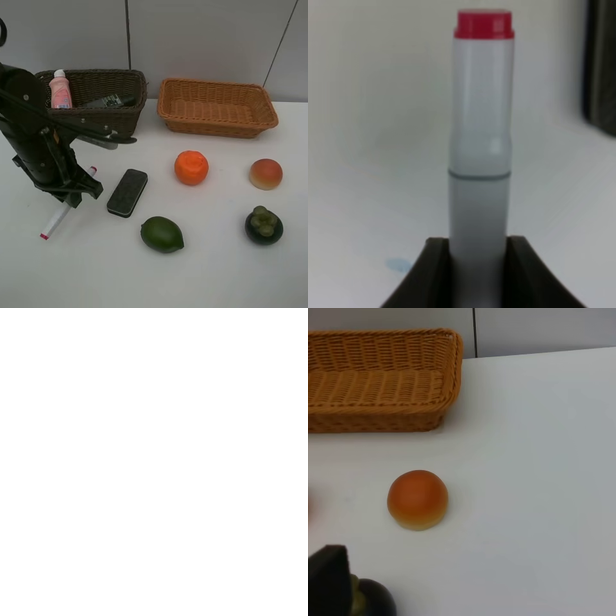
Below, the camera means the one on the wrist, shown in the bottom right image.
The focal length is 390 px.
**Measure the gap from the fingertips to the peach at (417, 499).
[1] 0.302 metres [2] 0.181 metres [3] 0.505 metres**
[1]

